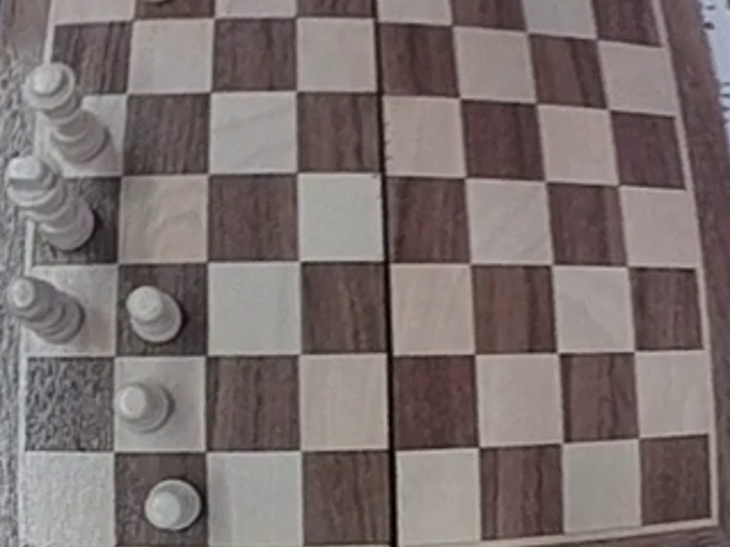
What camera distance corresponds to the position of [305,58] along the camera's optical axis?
27.1 cm

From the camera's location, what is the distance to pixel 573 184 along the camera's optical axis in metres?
0.275

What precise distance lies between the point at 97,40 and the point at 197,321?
11.1 centimetres

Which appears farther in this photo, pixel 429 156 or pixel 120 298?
pixel 429 156

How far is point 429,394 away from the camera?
0.250 m

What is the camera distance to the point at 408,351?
25.2cm

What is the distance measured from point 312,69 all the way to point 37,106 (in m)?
0.099

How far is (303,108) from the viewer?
0.874ft

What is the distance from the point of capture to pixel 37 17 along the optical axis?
0.863 ft

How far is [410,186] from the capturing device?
0.869 ft

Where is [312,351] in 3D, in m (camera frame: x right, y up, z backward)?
(-0.017, -0.025, -0.248)

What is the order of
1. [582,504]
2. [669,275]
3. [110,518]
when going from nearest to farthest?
[110,518] → [582,504] → [669,275]

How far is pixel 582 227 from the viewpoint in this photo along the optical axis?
271mm

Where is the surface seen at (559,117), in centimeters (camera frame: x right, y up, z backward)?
(7.2, 5.8, -28.0)

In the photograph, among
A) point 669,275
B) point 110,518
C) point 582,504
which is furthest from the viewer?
point 669,275

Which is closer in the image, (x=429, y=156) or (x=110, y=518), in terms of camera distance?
(x=110, y=518)

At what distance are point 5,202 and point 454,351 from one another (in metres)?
0.160

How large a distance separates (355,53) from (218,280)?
0.314ft

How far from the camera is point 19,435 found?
230 mm

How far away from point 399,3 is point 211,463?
0.178 metres

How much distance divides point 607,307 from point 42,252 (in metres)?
0.194

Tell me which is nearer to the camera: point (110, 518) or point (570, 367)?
point (110, 518)

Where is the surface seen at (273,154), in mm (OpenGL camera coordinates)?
(-31, 40, -261)
